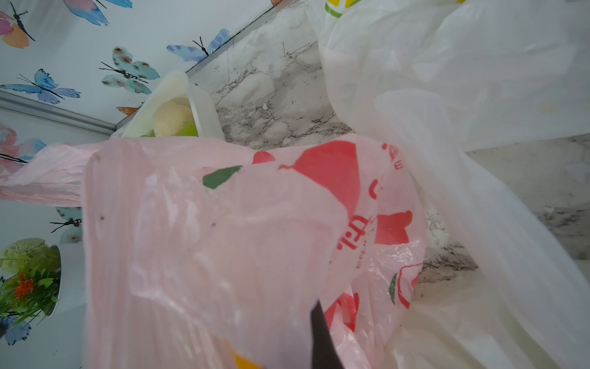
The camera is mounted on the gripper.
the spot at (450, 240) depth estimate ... 19.8 cm.
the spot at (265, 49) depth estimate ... 34.7 cm.
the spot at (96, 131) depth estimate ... 63.2 cm.
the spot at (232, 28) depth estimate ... 40.6 cm.
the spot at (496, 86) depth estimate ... 12.7 cm.
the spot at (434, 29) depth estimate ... 13.4 cm.
